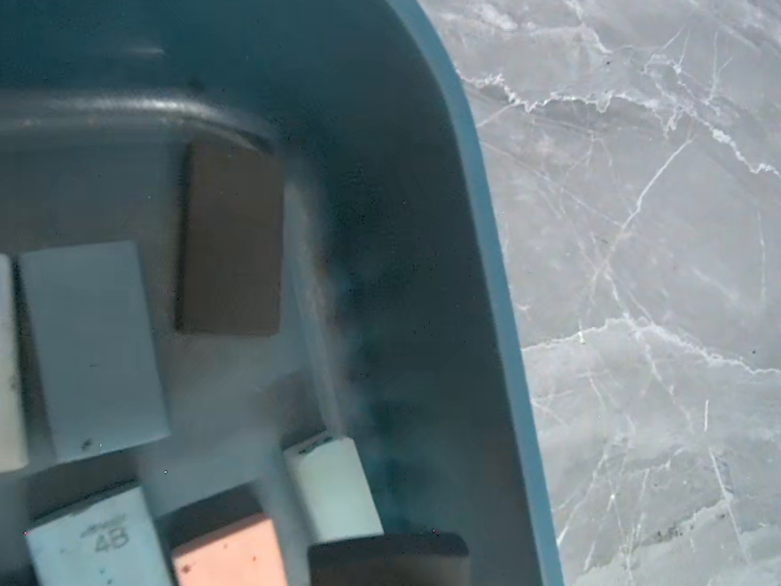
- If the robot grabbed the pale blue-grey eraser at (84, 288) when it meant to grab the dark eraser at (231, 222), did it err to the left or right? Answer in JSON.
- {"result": "left"}
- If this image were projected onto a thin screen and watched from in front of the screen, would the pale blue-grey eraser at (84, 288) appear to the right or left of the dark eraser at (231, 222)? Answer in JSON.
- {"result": "left"}
